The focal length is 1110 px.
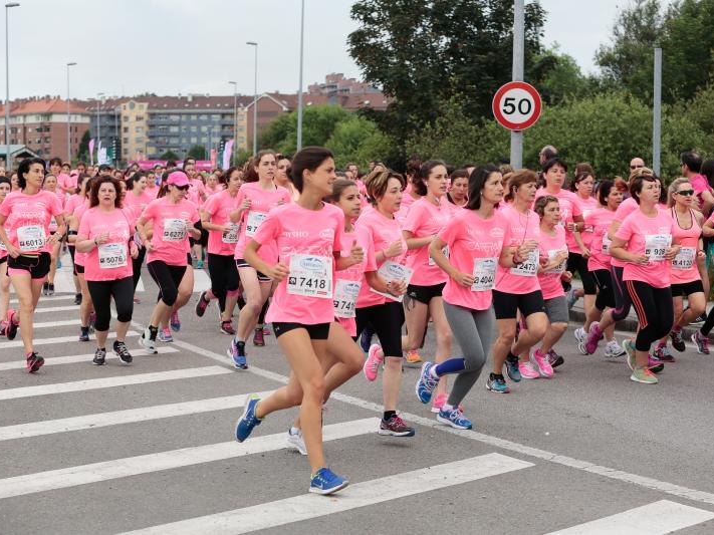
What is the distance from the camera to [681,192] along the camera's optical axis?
1019 centimetres

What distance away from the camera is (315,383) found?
6.07m

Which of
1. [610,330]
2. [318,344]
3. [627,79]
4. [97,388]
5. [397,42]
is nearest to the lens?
[318,344]

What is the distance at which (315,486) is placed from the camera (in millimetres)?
5989

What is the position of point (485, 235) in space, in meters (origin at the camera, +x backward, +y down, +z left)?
(-7.89, -0.23, -0.92)

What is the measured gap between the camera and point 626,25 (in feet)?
232

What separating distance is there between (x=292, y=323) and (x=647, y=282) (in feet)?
14.7

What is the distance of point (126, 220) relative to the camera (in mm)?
10638

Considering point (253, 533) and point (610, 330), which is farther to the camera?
point (610, 330)

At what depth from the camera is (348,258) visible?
6568mm

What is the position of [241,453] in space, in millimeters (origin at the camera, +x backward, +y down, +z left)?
(-7040, 1179, 733)

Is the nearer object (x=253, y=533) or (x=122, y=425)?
(x=253, y=533)

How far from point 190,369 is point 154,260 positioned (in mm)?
1636

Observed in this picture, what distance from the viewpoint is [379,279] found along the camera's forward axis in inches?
272

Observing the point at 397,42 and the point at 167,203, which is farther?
the point at 397,42

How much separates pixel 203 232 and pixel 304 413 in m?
10.9

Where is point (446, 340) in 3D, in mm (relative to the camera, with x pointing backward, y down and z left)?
(-8201, 544, -663)

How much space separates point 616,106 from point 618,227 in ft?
55.7

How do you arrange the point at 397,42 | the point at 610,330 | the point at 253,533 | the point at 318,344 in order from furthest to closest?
the point at 397,42
the point at 610,330
the point at 318,344
the point at 253,533

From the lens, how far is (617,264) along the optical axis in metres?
10.5

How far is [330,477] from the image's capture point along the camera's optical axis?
19.5 feet

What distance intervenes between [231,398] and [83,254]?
3.21 metres

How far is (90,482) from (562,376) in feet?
16.1
